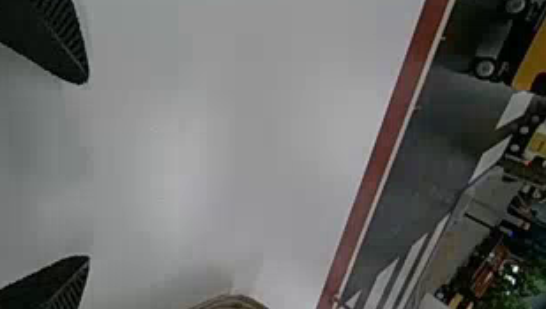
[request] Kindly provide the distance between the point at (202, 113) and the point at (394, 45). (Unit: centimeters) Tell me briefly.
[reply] 24.7 cm
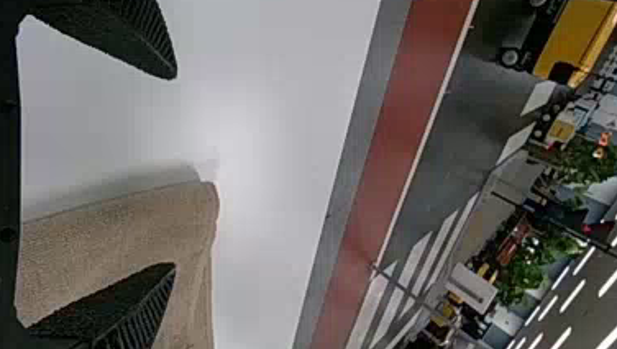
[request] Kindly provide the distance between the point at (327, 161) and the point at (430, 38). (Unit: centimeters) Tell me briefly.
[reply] 211.9 cm
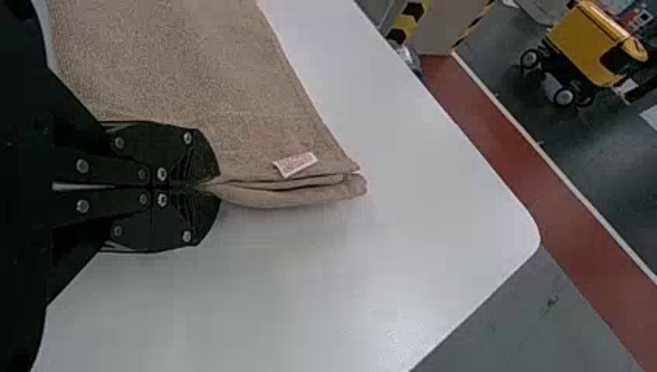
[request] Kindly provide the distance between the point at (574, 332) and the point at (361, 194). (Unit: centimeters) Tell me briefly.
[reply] 184.3 cm
